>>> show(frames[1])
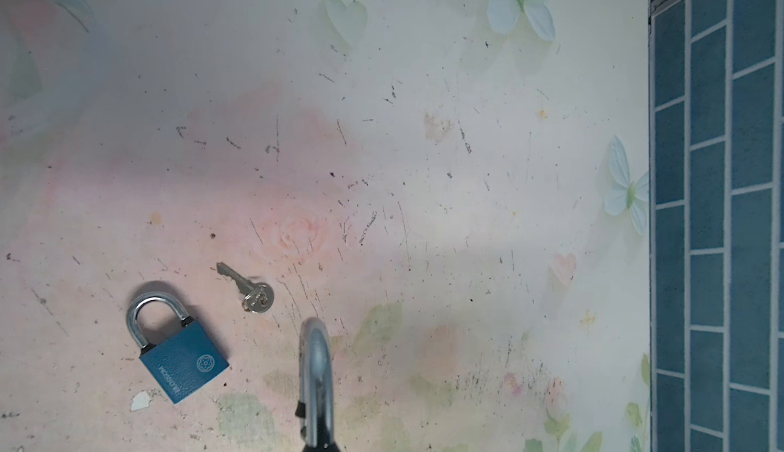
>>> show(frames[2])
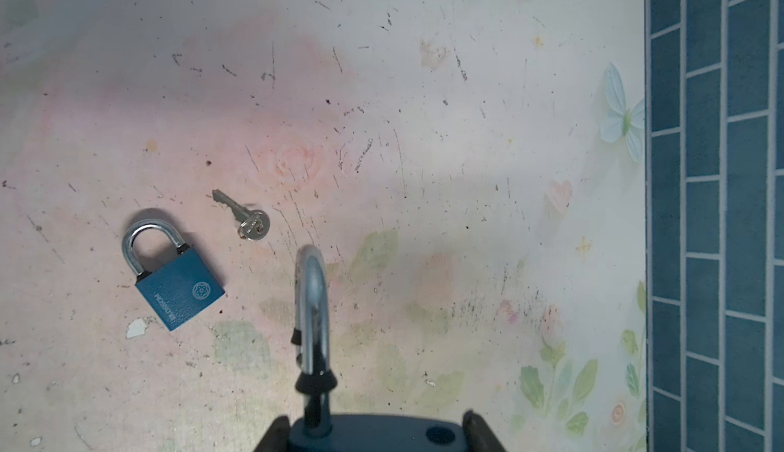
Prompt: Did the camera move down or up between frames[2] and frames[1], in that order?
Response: Up

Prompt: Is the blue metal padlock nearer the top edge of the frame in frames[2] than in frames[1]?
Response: Yes

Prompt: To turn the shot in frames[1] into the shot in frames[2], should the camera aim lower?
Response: Yes

